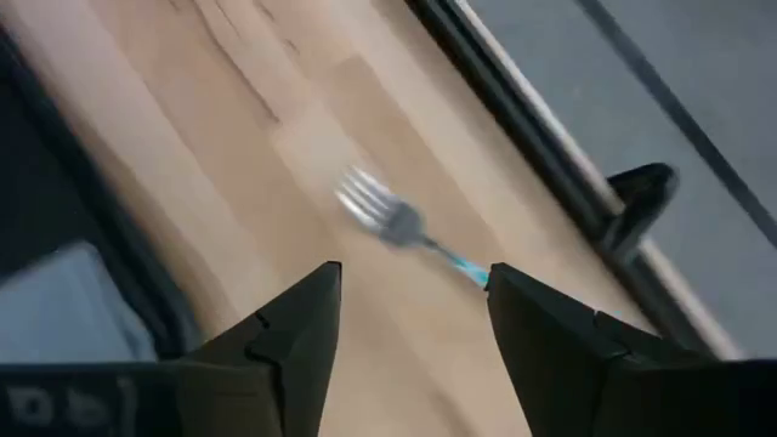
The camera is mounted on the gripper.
Sideways distance, fingertips to the fork at pixel (395, 219)? (in mm) A rough figure will do.
left by 5 mm
Measured only along the gripper's pointing direction, how far away from the fingertips is the fork at pixel (395, 219)?
1: 38 mm
2: 156 mm
3: 19 mm
4: 77 mm
2: 156 mm
